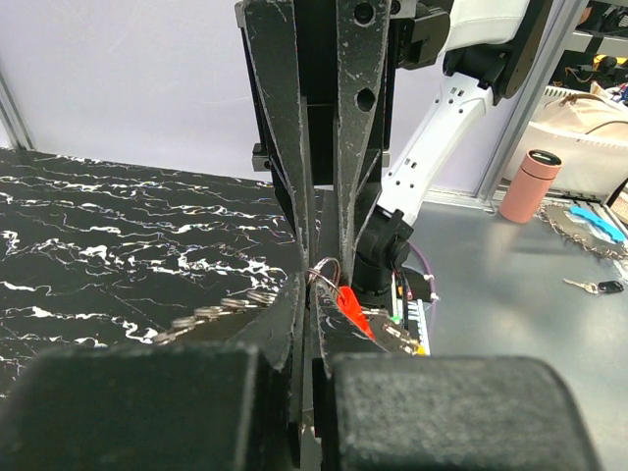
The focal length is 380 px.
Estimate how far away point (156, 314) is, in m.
0.523
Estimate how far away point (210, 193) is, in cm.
74.4
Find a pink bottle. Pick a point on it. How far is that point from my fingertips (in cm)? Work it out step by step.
Where the fingertips would meet: at (310, 288), depth ≈ 14.9 cm
Pink bottle: at (530, 183), depth ≈ 71.0 cm
Ahead = object depth - fingertip depth = 71.0 - 14.9 = 56.1 cm
Right of the fingertips ≈ 40.4 cm
Down from the fingertips ≈ -12.2 cm
Straight-line distance = √(ahead² + right² + down²) = √(56.1² + 40.4² + (-12.2)²) = 70.2 cm
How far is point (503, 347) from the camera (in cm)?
53.4
